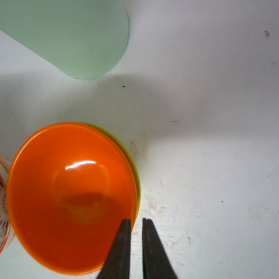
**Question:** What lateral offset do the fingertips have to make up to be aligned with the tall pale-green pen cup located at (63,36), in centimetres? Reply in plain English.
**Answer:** The sideways correction needed to align the end effector with the tall pale-green pen cup located at (63,36) is 5.2 cm to the left.

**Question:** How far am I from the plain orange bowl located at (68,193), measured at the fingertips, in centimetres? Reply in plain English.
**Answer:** Straight-line range from the fingertips to the plain orange bowl located at (68,193): 8.3 cm.

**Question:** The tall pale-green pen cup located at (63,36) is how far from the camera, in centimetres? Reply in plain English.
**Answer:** From the lens, the tall pale-green pen cup located at (63,36) is about 11.3 cm away.

